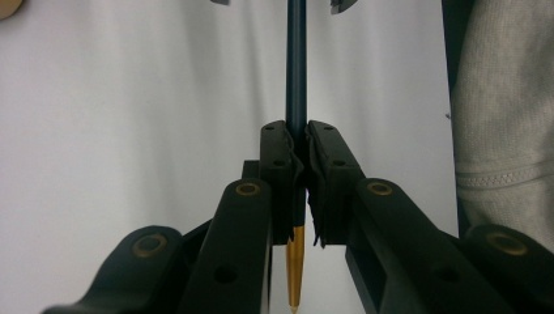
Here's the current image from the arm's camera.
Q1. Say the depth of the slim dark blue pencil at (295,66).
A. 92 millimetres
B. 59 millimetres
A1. A. 92 millimetres

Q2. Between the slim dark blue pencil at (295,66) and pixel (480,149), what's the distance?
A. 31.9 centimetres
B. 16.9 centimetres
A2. B. 16.9 centimetres

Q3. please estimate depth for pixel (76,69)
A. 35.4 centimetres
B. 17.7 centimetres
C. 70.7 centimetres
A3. B. 17.7 centimetres

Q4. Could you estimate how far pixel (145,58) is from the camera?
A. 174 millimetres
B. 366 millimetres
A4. A. 174 millimetres

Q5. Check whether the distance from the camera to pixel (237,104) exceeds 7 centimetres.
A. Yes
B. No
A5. A. Yes

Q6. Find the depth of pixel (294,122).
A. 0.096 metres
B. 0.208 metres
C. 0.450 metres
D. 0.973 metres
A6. A. 0.096 metres

